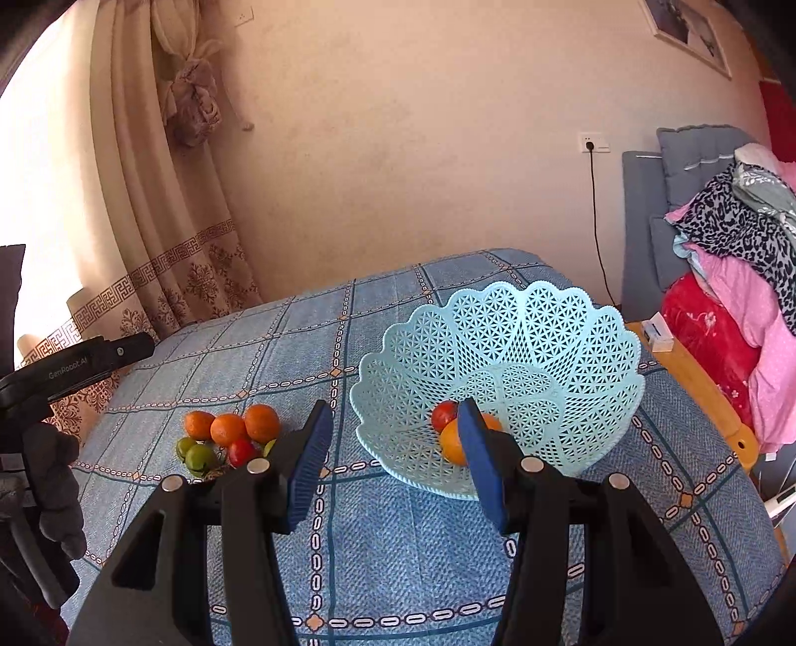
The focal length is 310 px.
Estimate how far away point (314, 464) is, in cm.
9.2
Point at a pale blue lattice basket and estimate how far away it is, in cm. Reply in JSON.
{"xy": [546, 362], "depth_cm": 25.6}
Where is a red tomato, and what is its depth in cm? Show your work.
Location: (443, 413)
Edge pixels: (432, 425), (456, 402)
Apparent size = sqrt((456 - 432)**2 + (425 - 402)**2) = 33 px
Actual size ~ 2.6 cm
Distance from the camera = focal length * actual size / apparent size = 310 * 2.6 / 33 = 24.4 cm
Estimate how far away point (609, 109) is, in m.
0.850
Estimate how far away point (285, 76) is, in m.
0.815
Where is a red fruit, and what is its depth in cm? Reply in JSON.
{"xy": [242, 449], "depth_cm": 24.2}
